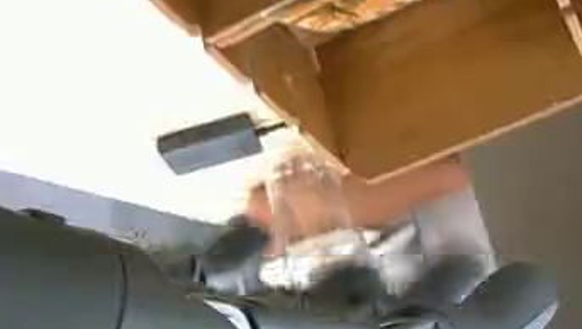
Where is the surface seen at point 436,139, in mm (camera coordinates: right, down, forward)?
(54, -9, 265)

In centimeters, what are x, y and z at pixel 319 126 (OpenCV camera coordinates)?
(1.2, -1.5, 27.9)

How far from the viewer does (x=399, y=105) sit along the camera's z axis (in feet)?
0.903

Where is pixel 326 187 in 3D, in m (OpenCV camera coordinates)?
(0.030, 0.017, 0.595)

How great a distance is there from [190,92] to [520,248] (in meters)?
0.232

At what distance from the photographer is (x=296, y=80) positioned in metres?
0.277

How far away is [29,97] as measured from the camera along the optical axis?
441 mm

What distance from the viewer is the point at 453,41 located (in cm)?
27.0

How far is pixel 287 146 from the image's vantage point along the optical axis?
0.596m

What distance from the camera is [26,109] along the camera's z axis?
17.81 inches

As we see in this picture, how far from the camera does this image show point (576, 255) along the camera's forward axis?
35.9 centimetres

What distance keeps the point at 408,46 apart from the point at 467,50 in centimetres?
2.4

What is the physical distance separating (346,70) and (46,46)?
18.4cm

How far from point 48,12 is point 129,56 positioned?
6.6 cm

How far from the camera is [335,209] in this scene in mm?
588

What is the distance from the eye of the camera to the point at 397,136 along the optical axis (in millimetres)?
273

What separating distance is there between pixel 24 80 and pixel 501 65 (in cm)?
27.6
